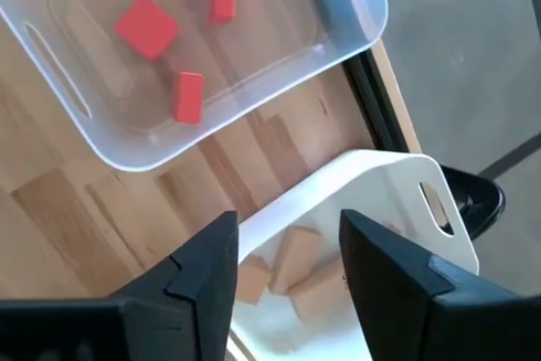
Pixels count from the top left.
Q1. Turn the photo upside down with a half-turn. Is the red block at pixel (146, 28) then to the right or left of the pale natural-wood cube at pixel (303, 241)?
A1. Right.

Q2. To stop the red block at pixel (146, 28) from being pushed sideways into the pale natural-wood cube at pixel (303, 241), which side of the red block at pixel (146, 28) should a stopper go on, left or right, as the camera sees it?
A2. Right.

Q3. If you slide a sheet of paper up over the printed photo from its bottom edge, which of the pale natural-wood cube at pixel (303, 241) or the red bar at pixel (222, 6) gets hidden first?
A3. The pale natural-wood cube.

